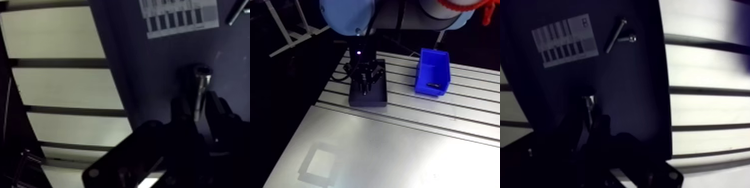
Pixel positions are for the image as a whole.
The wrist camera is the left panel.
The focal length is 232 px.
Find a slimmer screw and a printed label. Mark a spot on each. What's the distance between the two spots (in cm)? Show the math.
Slimmer screw: at (242, 4), depth ~ 14.2 cm
Printed label: at (178, 7), depth ~ 14.6 cm
Gap in the image plane ~ 4.3 cm
Depth gap = 14.6 - 14.2 = 0.4 cm
Straight-line distance = sqrt(gap in the image plane**2 + depth gap**2) = sqrt(4.3**2 + 0.4**2) = 4.3 cm
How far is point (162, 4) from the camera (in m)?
0.14
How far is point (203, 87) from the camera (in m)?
0.17
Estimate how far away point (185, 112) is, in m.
0.15
